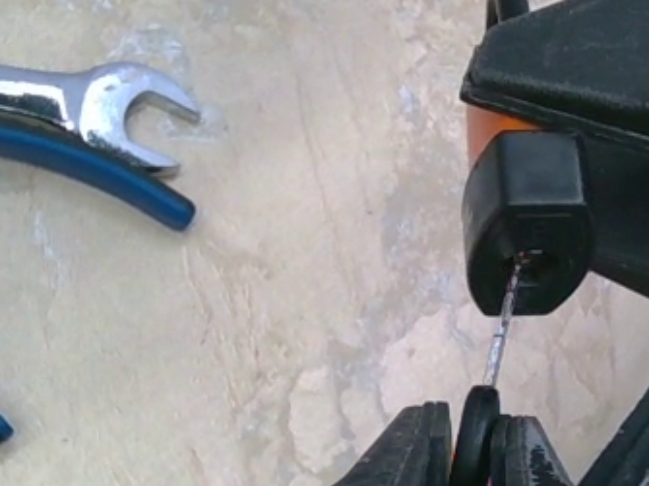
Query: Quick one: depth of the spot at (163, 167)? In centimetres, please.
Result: 36.1 centimetres
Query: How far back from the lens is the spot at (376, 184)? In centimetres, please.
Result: 41.0 centimetres
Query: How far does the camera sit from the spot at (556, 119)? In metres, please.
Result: 0.144 metres
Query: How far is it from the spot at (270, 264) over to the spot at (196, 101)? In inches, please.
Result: 3.1 inches
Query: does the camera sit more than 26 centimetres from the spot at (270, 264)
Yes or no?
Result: yes
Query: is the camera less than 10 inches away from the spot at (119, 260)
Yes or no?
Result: no
